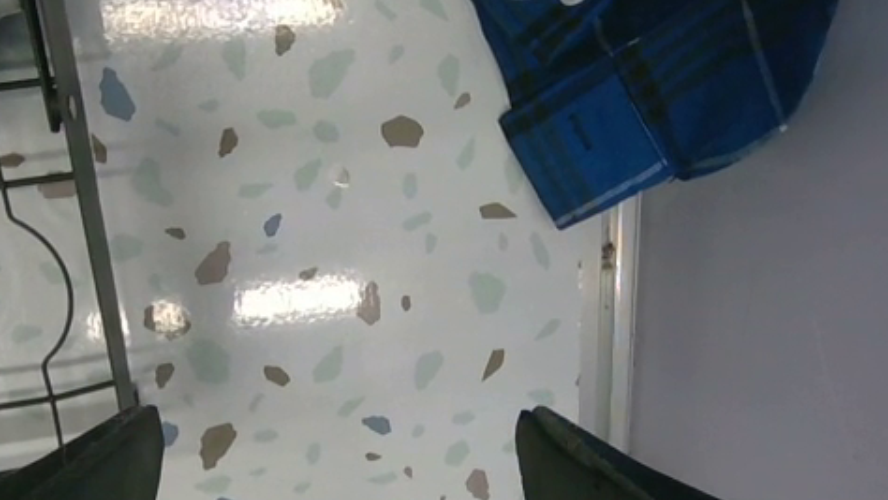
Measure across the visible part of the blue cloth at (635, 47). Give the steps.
True size ~ 12.4 cm
Endpoints: (491, 47), (821, 47)
Size in pixels = 821 - 491 = 330 px
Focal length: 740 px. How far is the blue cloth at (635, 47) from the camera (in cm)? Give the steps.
Distance from the camera = focal length * true size / size in pixels = 740 * 12.4 / 330 = 27.8 cm
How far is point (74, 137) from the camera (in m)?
0.257
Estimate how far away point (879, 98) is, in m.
0.253
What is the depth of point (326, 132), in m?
0.322
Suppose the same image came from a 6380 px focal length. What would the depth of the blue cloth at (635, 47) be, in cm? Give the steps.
Distance from the camera = focal length * true size / size in pixels = 6380 * 12.4 / 330 = 239.7 cm
